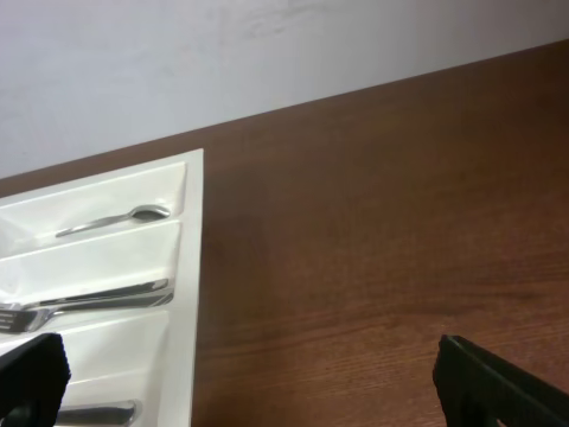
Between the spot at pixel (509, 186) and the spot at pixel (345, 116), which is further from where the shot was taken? the spot at pixel (345, 116)
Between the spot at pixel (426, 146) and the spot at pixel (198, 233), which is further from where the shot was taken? the spot at pixel (426, 146)
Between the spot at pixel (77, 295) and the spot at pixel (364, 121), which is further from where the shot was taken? the spot at pixel (364, 121)
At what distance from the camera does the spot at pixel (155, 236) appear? approx. 0.34 m
